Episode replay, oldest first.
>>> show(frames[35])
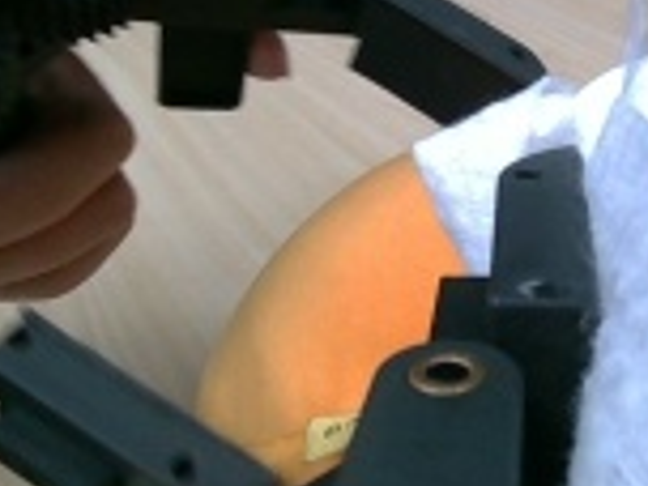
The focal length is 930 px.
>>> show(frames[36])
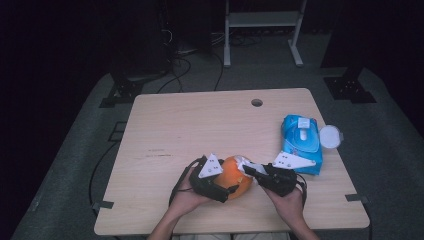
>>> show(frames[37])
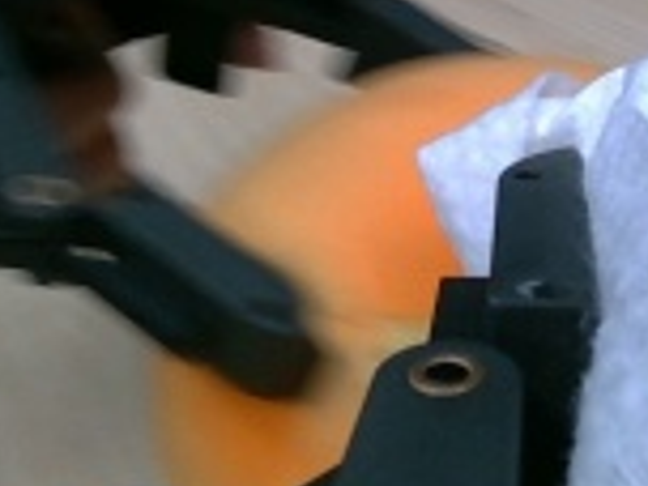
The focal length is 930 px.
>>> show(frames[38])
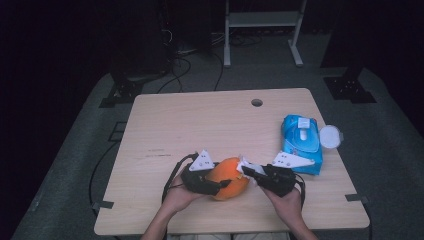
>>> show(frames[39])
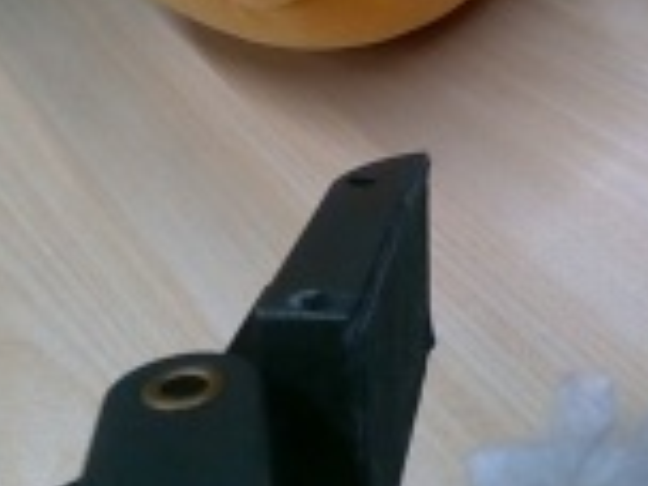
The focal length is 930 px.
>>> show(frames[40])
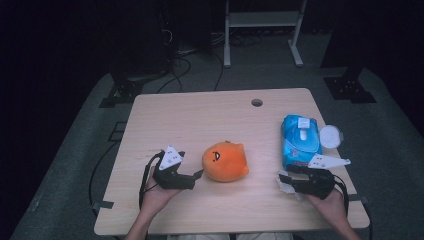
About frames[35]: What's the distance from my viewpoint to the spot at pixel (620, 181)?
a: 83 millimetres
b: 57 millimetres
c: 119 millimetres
a: 83 millimetres
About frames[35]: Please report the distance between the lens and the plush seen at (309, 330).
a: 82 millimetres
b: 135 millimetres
b: 135 millimetres
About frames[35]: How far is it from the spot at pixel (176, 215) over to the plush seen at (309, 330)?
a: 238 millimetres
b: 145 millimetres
a: 238 millimetres
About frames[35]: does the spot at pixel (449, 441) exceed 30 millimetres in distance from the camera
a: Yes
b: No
a: Yes
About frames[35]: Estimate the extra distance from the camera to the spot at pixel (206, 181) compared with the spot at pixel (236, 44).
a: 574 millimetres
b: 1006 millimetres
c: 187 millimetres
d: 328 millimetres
c: 187 millimetres
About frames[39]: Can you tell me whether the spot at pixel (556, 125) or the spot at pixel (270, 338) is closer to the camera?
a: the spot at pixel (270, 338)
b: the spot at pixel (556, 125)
a: the spot at pixel (270, 338)
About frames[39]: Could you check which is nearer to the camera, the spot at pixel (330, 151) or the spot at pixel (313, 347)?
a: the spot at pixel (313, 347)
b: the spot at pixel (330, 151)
a: the spot at pixel (313, 347)
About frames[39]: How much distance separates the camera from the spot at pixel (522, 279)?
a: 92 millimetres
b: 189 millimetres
b: 189 millimetres
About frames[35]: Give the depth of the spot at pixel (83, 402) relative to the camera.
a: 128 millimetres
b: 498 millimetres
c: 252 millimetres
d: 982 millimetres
a: 128 millimetres
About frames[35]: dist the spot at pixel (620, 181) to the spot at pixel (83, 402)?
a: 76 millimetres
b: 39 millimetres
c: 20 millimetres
a: 76 millimetres
